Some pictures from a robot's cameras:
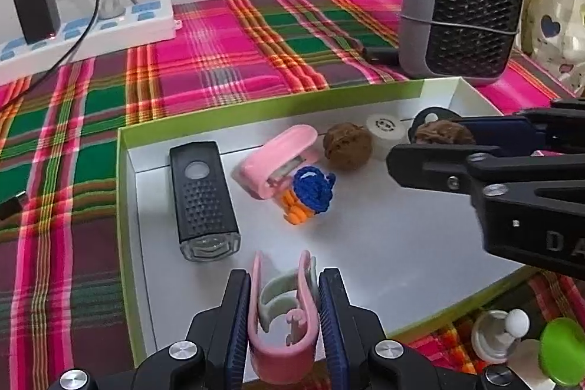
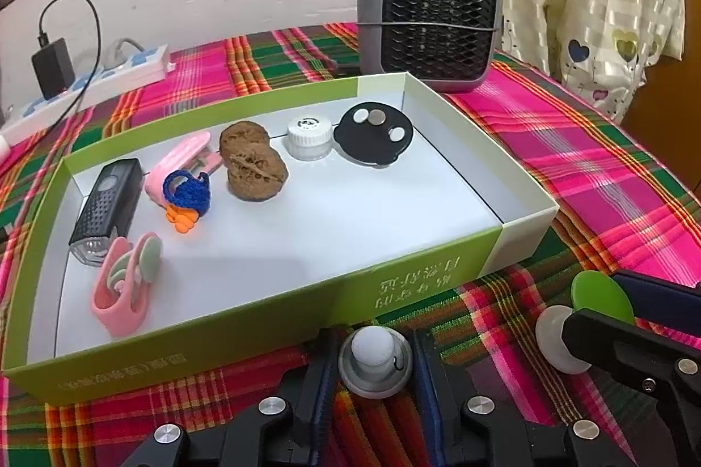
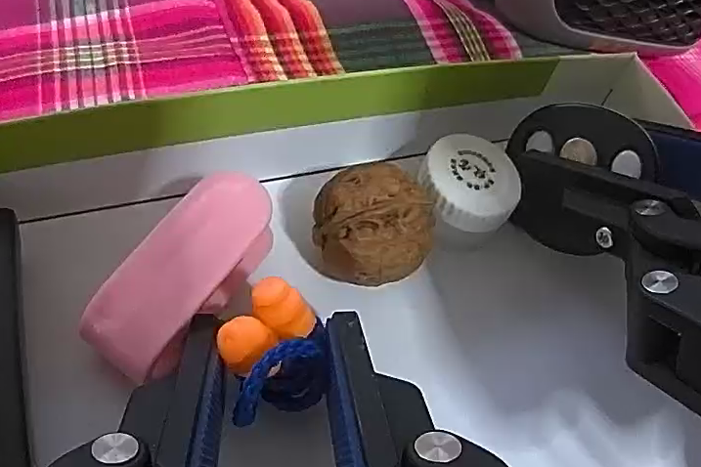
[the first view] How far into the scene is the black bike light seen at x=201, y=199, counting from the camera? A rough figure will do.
around 17 cm
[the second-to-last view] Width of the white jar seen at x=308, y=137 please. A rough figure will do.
around 3 cm
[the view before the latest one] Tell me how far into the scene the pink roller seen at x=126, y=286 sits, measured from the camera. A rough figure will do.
around 11 cm
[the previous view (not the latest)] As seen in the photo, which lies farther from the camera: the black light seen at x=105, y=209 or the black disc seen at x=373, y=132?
the black disc
